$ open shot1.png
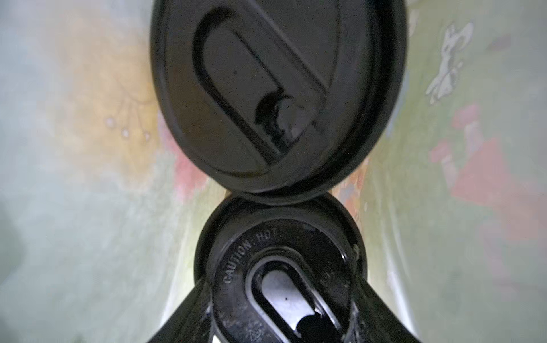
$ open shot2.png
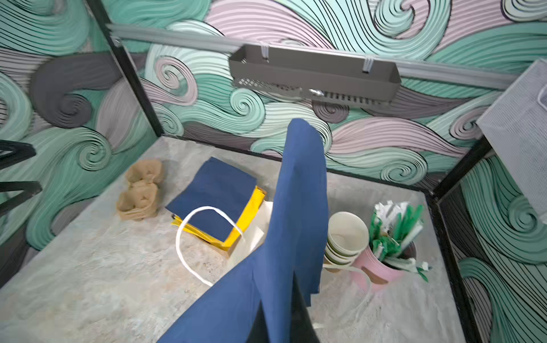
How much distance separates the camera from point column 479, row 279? 51.6 cm.
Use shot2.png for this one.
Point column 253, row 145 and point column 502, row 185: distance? 78.7 cm.
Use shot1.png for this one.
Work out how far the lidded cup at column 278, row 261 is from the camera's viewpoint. 8.4 cm.
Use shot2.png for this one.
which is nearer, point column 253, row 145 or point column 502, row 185 Point column 502, row 185.
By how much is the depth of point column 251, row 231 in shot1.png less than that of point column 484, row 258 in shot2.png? 42.9 cm.
